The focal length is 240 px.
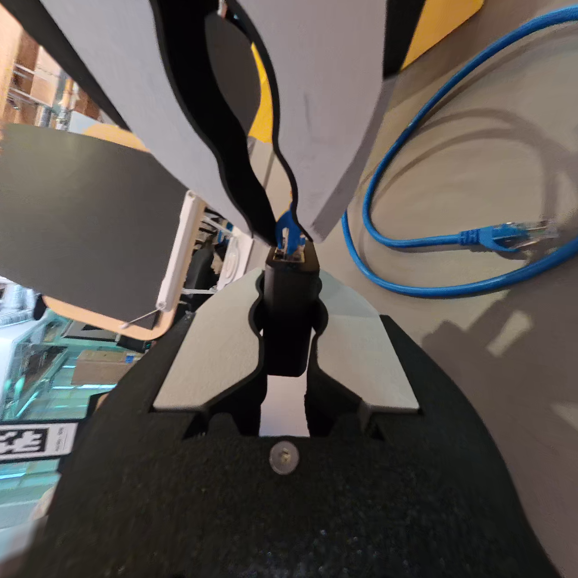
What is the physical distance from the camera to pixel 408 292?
170 millimetres

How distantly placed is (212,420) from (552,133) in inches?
8.10

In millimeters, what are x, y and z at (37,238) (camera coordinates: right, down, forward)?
(-459, -92, 442)

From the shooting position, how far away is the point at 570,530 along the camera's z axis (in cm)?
9.6

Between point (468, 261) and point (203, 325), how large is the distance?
6.16 inches

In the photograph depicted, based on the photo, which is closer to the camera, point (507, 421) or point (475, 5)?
point (507, 421)

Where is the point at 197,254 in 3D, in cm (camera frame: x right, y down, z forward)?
(-69.6, -26.0, 184.7)

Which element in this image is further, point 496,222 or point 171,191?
point 171,191

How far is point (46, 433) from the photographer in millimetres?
770

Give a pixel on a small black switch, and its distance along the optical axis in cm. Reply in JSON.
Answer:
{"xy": [289, 322], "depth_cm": 9.8}

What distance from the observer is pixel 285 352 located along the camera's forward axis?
4.13 inches

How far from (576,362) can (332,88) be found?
146 millimetres

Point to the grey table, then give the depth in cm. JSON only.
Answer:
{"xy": [469, 156], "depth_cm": 16.2}

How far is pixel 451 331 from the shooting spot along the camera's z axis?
0.148 m

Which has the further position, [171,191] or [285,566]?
[171,191]

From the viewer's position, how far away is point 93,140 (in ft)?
1.357

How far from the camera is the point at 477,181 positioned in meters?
0.154

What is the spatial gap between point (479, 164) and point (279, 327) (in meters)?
0.167

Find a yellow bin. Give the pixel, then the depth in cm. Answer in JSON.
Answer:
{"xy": [438, 31], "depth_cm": 19.3}

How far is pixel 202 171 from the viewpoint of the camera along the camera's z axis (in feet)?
0.233
